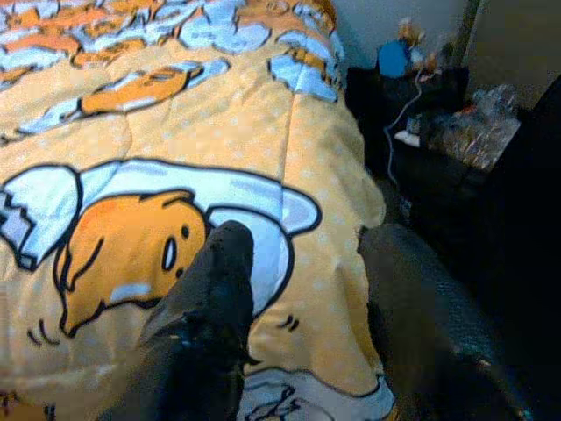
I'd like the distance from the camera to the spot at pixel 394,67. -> 1134 millimetres
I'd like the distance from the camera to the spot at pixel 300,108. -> 421 millimetres
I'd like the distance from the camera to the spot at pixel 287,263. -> 312 millimetres
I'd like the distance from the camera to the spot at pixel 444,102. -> 1063 millimetres
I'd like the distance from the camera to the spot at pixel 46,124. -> 424 millimetres
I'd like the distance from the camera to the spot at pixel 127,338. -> 333 millimetres
